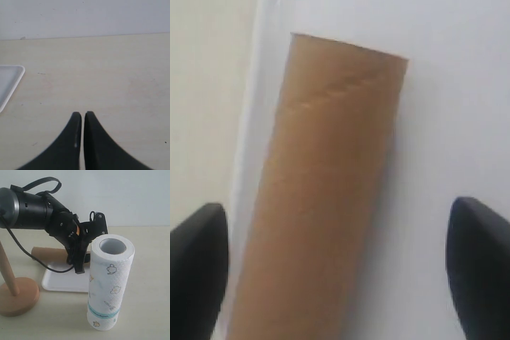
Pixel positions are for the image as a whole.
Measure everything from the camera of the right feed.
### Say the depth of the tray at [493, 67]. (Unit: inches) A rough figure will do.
The distance from the camera to the tray at [493, 67] is 8 in.

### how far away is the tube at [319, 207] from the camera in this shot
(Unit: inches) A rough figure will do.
The distance between the lens and the tube at [319, 207] is 6 in.

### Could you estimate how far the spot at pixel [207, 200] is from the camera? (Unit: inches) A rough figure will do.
Along the camera's viewing axis, the spot at pixel [207, 200] is 11 in out.

